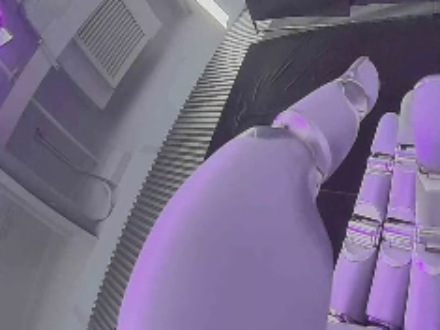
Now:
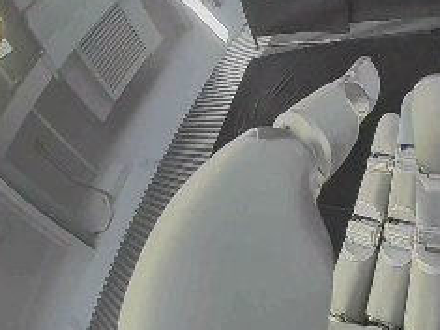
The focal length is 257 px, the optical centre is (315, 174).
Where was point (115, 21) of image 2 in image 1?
[113, 8]
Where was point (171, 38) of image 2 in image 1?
[170, 24]
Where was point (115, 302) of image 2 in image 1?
[117, 289]
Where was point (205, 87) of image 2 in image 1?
[204, 72]
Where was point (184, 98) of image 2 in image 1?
[184, 83]
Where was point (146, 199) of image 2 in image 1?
[147, 186]
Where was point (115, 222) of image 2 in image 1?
[116, 209]
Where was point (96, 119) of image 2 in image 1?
[95, 107]
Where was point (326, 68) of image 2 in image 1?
[326, 52]
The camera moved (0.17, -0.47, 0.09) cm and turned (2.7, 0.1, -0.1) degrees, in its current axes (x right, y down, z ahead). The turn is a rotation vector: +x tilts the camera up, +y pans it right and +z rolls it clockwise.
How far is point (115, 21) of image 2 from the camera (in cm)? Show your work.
In image 1: (113, 8)
Lens distortion: too large to triangulate
Depth by eye ≈ 182.3 cm
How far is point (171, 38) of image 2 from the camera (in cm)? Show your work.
In image 1: (170, 24)
Lens distortion: too large to triangulate
Depth by eye ≈ 231.9 cm
